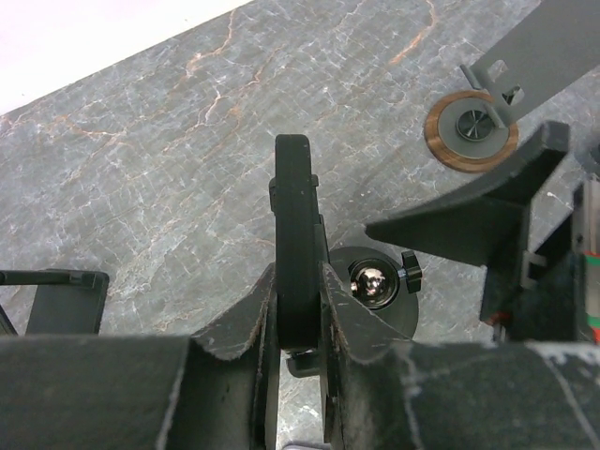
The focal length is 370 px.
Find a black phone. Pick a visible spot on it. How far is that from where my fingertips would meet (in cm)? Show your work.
Where the fingertips would meet: pixel (301, 272), depth ≈ 14.9 cm
Black phone: pixel (294, 216), depth ≈ 11.3 cm
Ahead = object depth - fingertip depth = 11.3 - 14.9 = -3.6 cm
Right of the fingertips ≈ -0.2 cm
Down from the fingertips ≈ -2.2 cm
Distance = √(ahead² + right² + down²) = √((-3.6)² + (-0.2)² + (-2.2)²) = 4.2 cm
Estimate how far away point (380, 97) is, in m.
0.403
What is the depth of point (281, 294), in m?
0.110
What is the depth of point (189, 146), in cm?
40.5
